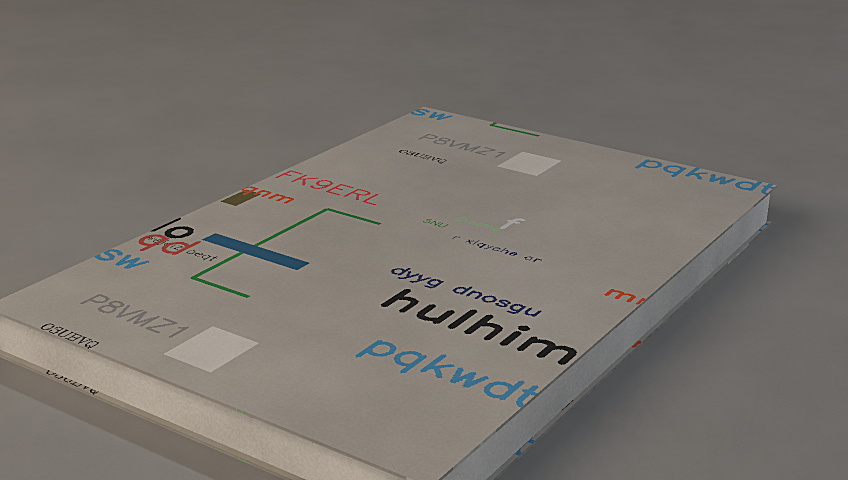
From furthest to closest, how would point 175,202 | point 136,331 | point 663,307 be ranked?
point 175,202 → point 663,307 → point 136,331

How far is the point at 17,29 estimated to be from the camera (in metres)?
0.73

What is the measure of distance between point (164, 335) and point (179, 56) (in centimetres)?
34.9

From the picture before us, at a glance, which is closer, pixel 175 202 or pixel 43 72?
pixel 175 202

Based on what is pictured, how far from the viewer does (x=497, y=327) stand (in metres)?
0.37

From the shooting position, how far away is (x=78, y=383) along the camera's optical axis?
14.54 inches

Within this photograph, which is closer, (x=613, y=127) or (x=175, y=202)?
(x=175, y=202)

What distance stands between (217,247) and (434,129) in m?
0.14

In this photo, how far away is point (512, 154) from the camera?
19.93 inches

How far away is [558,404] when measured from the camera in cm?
35.6

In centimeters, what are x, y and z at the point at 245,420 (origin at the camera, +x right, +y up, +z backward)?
(-4.7, -4.7, -33.3)

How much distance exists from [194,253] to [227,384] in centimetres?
8.6

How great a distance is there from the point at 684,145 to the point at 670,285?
0.555ft

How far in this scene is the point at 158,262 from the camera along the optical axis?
1.346 ft

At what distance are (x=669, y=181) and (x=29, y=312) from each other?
239 mm

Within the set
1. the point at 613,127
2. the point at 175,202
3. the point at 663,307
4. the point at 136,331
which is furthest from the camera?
the point at 613,127

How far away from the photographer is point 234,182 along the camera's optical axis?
1.700 ft

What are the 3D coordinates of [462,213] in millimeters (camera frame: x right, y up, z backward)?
(14, 9, -451)

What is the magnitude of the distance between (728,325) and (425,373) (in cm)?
11.6

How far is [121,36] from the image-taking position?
2.366 feet

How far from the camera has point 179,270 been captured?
405 mm

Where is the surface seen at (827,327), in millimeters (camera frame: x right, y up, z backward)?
(130, -28, -409)
